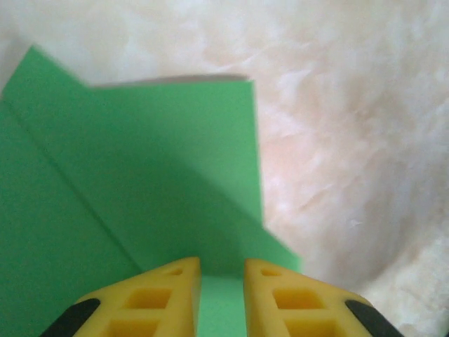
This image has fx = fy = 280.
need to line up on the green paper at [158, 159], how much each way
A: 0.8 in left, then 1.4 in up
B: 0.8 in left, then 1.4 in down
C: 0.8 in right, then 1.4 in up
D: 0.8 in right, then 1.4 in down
A
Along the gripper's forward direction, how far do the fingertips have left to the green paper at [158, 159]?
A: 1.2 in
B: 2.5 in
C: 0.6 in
C
